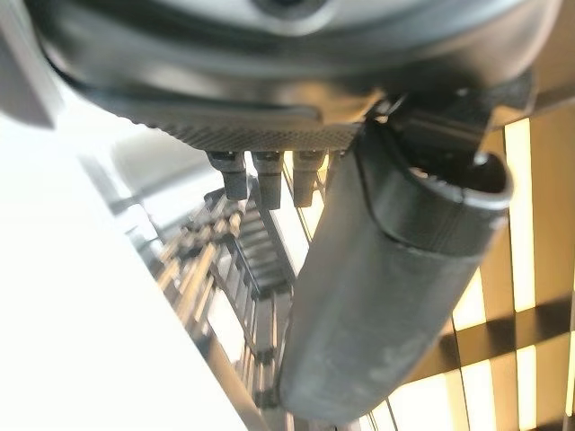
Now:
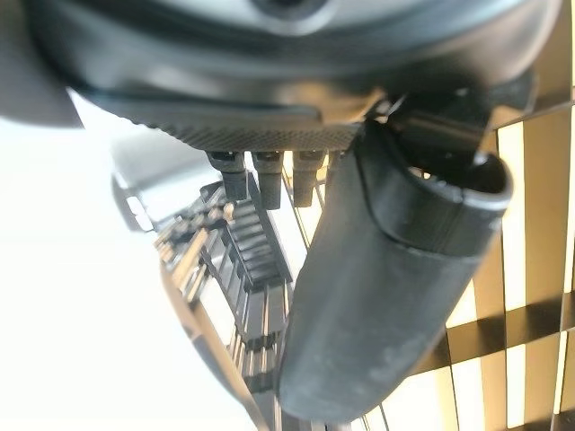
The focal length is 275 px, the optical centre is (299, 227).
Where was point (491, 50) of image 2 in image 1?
on the gripper
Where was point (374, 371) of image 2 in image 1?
on the gripper
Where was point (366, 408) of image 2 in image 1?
on the gripper
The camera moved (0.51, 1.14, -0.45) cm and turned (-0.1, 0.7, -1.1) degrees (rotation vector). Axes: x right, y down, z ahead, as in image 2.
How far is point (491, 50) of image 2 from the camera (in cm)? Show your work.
In image 1: it moves with the camera, so can't triangulate
Estimated depth ~ 4.4 cm
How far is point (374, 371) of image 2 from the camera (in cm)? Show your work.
In image 1: it moves with the camera, so can't triangulate
Estimated depth ~ 6.7 cm
